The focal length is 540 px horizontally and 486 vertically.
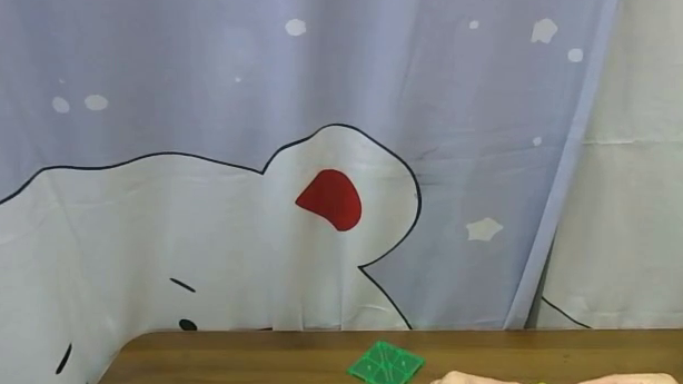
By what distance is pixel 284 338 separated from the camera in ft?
2.645

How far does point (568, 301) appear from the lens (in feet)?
2.377

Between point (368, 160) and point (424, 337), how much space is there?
1.065 feet

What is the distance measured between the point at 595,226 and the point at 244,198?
0.448 m

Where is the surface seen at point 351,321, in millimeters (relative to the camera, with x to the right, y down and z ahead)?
(16, 208, 785)

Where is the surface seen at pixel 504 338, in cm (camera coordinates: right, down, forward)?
(23.6, 23.4, 76.9)

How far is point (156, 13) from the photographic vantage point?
0.606m

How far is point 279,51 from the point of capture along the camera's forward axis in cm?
61.0

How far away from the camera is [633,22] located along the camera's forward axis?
1.818ft

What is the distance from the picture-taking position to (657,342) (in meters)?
0.723

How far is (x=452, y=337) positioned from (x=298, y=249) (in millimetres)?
270

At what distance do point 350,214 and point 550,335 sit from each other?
14.26 inches

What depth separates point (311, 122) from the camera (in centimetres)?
64.5

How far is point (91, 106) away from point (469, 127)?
0.430m

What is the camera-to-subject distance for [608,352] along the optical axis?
0.714m

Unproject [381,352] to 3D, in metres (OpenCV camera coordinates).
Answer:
(0.056, 0.244, 0.744)

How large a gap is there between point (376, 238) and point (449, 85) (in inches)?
9.23

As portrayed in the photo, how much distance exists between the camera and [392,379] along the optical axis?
2.276ft
